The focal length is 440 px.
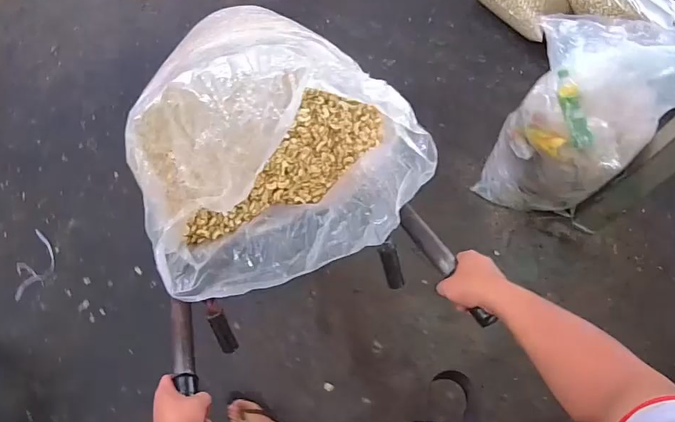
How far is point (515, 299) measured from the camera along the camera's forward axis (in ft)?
1.66

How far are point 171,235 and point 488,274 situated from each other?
21.33 inches

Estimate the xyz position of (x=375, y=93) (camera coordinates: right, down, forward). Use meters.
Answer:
(0.046, -0.149, 0.542)

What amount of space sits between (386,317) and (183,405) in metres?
1.10

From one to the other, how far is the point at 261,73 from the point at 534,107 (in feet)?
2.95

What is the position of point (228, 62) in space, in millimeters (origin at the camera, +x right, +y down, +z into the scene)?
(-159, -217, 602)

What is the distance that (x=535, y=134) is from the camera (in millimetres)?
1177

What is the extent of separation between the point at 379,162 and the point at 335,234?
0.14 metres

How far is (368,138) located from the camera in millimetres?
813

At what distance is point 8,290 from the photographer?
5.088ft

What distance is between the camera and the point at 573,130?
1.04 meters

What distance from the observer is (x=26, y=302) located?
154.0 centimetres

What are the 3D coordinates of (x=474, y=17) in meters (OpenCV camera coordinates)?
(0.707, -1.049, 2.109)

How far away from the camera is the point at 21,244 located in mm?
1646

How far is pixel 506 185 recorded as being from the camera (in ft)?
5.37

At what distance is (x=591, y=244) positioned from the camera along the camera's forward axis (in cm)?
161.7

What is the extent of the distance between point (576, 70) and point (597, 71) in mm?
68
